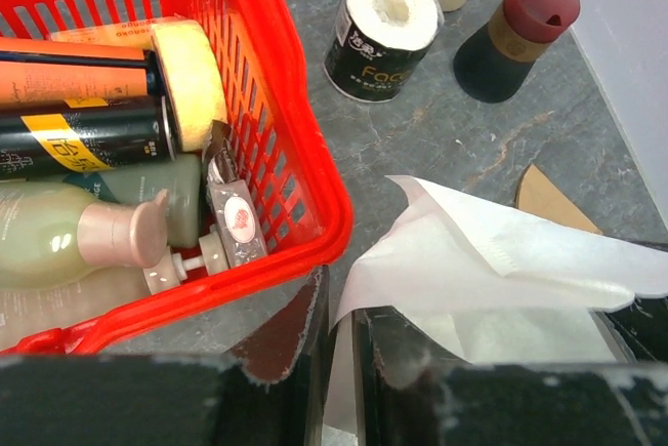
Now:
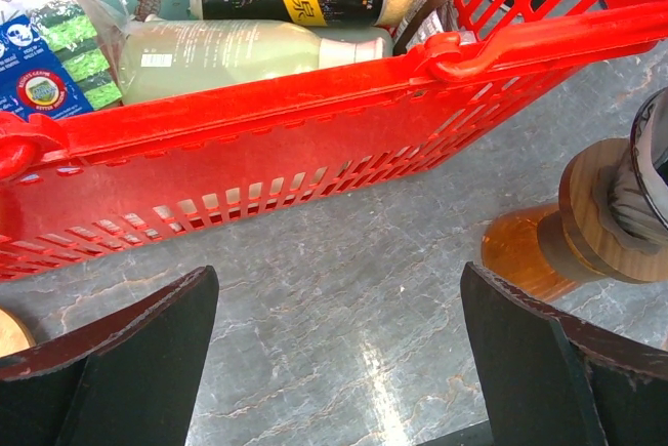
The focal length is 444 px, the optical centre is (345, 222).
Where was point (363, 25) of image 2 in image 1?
[160, 160]
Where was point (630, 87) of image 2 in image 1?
[483, 167]
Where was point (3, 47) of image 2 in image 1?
out of view
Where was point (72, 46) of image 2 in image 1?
out of view
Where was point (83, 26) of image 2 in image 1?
out of view
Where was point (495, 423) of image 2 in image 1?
on the gripper
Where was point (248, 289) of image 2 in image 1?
hidden
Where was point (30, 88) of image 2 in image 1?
out of view
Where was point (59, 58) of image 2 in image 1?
out of view
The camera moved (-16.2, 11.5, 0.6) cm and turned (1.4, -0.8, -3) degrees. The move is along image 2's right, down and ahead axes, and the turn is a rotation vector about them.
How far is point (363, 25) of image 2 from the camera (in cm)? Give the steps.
In image 1: (160, 160)
Lens distortion: small
Without the rotation = (160, 160) rotated by (-1.4, 0.8, 3) degrees = (171, 162)
Shift in x = 171 - 363 = -192 px
Pixels from centre = 171 - 345 = -174 px
Depth = (focal length * move right - pixels from centre * move ahead) / shift = (444 * (-16.2) - (-174) * 0.6) / (-192) = (-7192.8 - (-104.4)) / (-192) = -7088.4 / (-192) = 36.9 cm
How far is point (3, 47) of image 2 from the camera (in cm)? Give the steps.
In image 1: out of view, so can't triangulate
Depth ≈ 24.4 cm
